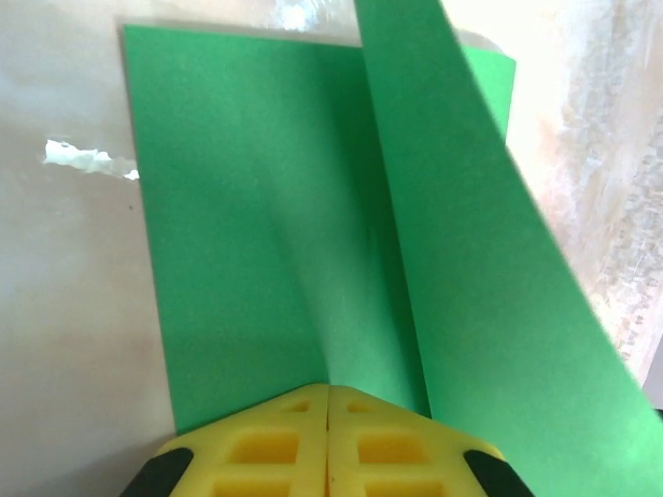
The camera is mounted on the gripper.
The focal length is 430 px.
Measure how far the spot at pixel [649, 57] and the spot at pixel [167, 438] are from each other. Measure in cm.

23.4 centimetres

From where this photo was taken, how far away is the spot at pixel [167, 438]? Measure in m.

0.068 metres

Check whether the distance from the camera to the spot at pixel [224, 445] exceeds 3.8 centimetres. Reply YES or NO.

YES

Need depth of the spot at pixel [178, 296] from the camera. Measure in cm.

6.3 centimetres

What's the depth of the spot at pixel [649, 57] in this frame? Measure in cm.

18.6 centimetres

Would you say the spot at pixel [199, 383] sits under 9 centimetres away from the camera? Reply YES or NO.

YES

